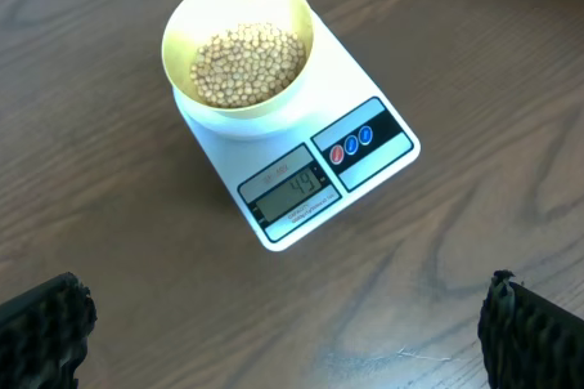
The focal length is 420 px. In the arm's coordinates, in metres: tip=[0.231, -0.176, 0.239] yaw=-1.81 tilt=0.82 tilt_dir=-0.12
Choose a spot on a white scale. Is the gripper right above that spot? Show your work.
White scale: at (333, 143)
Where the gripper would land: (325, 312)
Gap right in the image ~ 0.009 m
Gap up in the image ~ 0.130 m
Image right, in the arm's axes = (cos(yaw), sin(yaw)) = (cos(-1.81), sin(-1.81)) = (-0.237, -0.972)
Image up, in the arm's axes = (-sin(yaw), cos(yaw)) = (0.972, -0.237)
Move = gap right * image right + gap up * image up = 0.009 * (-0.237, -0.972) + 0.130 * (0.972, -0.237) = (0.124, -0.040) m
New position = tip + move = (0.231, -0.176) + (0.124, -0.040) = (0.355, -0.216) m
Distance to move = sqrt(0.124**2 + (-0.040)**2) = 0.130 m
Lined up (within 0.02 m)? 0.130 >= 0.02, so no
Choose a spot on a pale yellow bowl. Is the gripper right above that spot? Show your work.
Pale yellow bowl: at (219, 7)
Where the gripper would land: (325, 312)
Gap right in the image ~ -0.081 m
Gap up in the image ~ 0.236 m
Image right, in the arm's axes = (cos(yaw), sin(yaw)) = (cos(-1.81), sin(-1.81)) = (-0.237, -0.972)
Image up, in the arm's axes = (-sin(yaw), cos(yaw)) = (0.972, -0.237)
Move = gap right * image right + gap up * image up = -0.081 * (-0.237, -0.972) + 0.236 * (0.972, -0.237) = (0.249, 0.023) m
New position = tip + move = (0.231, -0.176) + (0.249, 0.023) = (0.480, -0.153) m
Distance to move = sqrt(0.249**2 + 0.023**2) = 0.250 m
Lined up (within 0.02 m)? 0.250 >= 0.02, so no
